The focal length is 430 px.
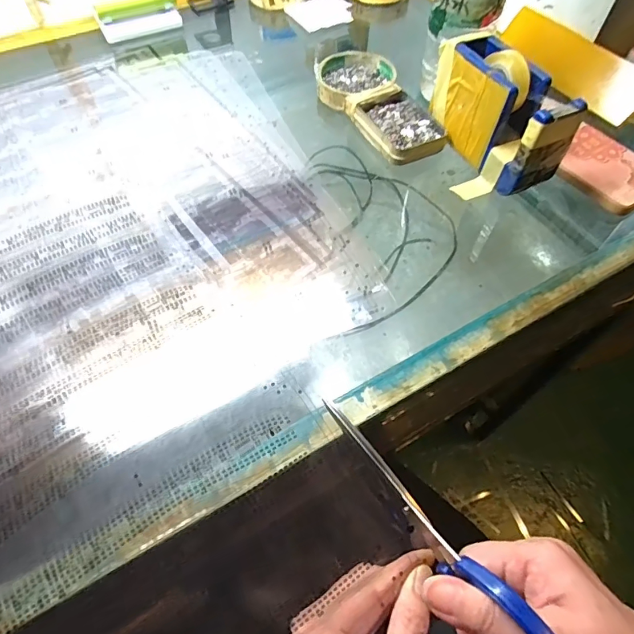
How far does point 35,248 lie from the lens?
354mm

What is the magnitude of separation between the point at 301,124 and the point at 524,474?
93.2 centimetres

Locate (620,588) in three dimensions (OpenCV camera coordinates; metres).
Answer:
(0.636, 0.568, 0.910)

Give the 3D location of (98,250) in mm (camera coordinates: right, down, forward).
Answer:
(-179, -55, 355)

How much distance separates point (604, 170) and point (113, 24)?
0.59 meters

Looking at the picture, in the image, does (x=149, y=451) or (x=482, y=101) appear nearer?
(x=149, y=451)

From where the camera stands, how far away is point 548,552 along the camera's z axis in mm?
216

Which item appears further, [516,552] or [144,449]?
[144,449]

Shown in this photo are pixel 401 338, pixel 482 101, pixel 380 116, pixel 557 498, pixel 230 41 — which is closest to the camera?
pixel 482 101

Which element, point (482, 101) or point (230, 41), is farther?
point (230, 41)

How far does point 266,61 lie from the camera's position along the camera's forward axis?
2.688ft

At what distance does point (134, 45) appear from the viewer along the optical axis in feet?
1.86

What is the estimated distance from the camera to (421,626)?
23.0cm

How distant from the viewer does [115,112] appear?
1.519 feet

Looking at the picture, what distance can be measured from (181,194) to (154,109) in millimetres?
148

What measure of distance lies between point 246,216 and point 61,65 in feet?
1.47

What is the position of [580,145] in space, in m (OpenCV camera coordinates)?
(0.255, -0.166, 0.420)

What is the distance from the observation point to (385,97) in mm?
458

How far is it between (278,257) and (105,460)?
0.619ft

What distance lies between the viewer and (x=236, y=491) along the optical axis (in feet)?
0.86

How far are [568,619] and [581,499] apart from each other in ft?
3.31

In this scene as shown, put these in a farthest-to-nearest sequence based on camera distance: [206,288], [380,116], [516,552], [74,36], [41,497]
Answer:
[74,36] > [380,116] > [206,288] > [41,497] > [516,552]

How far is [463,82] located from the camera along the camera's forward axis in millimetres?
383
